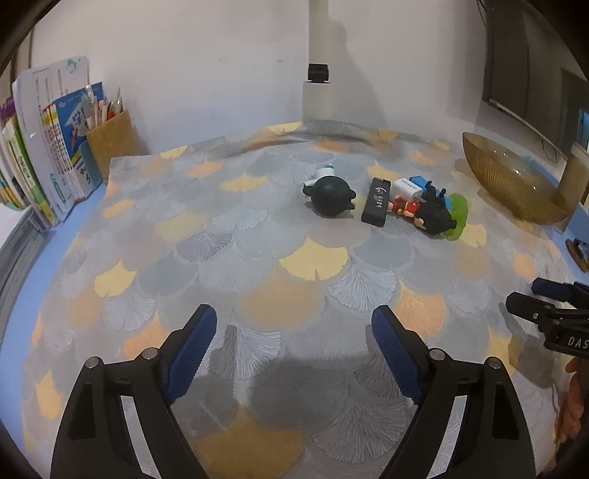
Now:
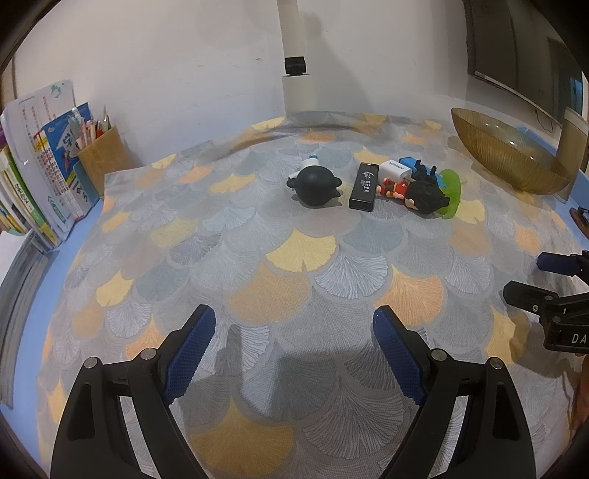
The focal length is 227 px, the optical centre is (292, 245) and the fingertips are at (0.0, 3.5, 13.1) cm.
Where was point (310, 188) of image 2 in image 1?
[326, 198]
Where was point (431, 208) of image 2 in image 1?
[439, 229]
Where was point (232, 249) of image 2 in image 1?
[244, 250]
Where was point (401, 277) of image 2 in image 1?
[408, 293]
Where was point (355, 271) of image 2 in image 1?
[365, 283]
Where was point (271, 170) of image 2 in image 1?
[285, 174]
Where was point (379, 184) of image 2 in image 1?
[390, 200]
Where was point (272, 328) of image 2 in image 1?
[284, 334]
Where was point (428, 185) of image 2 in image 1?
[439, 207]
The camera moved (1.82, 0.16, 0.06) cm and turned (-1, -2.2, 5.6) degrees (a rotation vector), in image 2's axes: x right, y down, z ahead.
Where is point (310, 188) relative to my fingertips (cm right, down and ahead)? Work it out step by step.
Same point in image 1: (326, 198)
Lens distortion: small
With the camera's turn undone = (326, 198) rotated by (1, 2.2, -5.6) degrees = (330, 190)
Disparity in x = 330 − 310 = 20 px
Pixels from centre = 330 − 292 = 38 px
Depth = (focal length × move right − pixels from centre × move ahead) ÷ disparity = (227 × 1.82 − 38 × 0.06) ÷ 20 = (413.14 − 2.28) ÷ 20 = 410.86 ÷ 20 = 20.5 cm
Right of the camera = (x − centre x) × depth ÷ focal length = (310 − 292) × 20.5 ÷ 227 = 1.6 cm
Down from the camera = (y − centre y) × depth ÷ focal length = (188 − 245) × 20.5 ÷ 227 = -5.1 cm
Offset = (right, down, depth) − fingertips = (1.6, -5.1, 20.5) − (0.0, 3.5, 13.1) = (1.6, -8.6, 7.4) cm
Between the fingers? no
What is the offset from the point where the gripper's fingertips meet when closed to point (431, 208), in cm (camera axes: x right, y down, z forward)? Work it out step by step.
Same point in image 1: (439, 229)
Lens distortion: too large to triangulate
Depth ≈ 18.0 cm
Right of the camera ≈ 13.0 cm
Down from the camera ≈ -3.5 cm
Offset = (right, down, depth) − fingertips = (13.0, -3.5, 18.0) − (0.0, 3.5, 13.1) = (13.0, -7.0, 4.9) cm
Between the fingers? no
